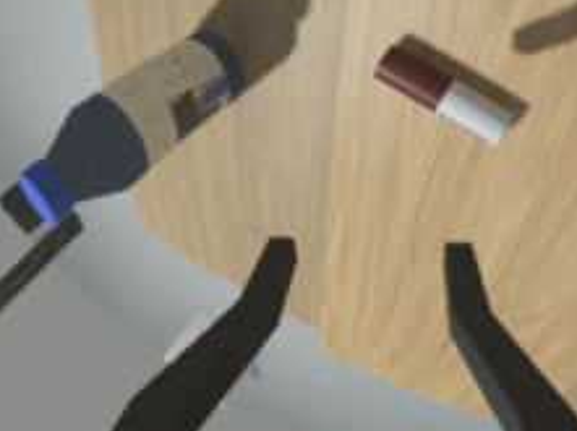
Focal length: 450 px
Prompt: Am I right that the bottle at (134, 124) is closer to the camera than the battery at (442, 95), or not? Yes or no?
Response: No

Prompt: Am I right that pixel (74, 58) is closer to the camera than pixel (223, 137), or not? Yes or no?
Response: No

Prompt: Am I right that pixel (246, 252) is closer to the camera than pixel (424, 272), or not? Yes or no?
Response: No

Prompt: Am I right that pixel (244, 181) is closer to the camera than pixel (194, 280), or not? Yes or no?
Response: Yes

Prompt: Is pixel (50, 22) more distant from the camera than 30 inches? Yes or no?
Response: Yes

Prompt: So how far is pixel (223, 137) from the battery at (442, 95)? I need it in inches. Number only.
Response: 7.0

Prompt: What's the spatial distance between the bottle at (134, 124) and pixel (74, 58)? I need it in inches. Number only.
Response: 78.7

